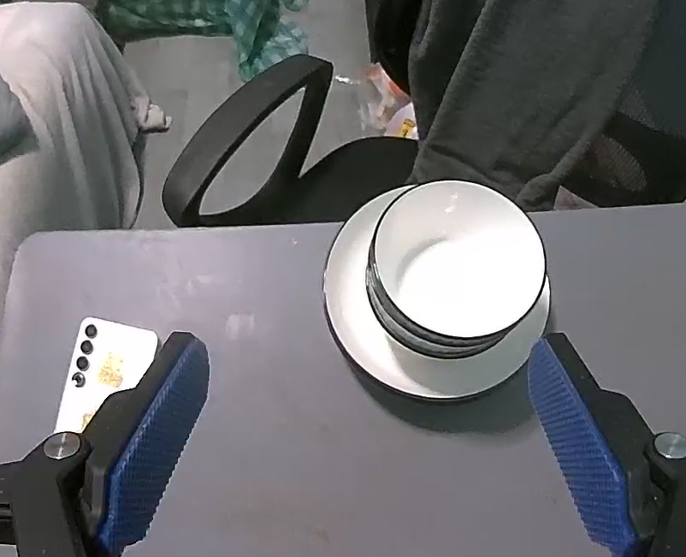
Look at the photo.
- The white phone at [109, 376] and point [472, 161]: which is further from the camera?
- The farther one is point [472, 161].
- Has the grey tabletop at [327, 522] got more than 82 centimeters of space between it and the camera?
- nope
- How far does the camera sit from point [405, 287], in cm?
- Somewhere near 29.8 centimeters.
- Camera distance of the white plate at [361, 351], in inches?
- 13.4 inches from the camera.
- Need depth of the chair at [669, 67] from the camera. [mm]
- Maybe 428 millimeters.
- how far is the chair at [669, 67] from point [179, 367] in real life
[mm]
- I get 536 millimeters.
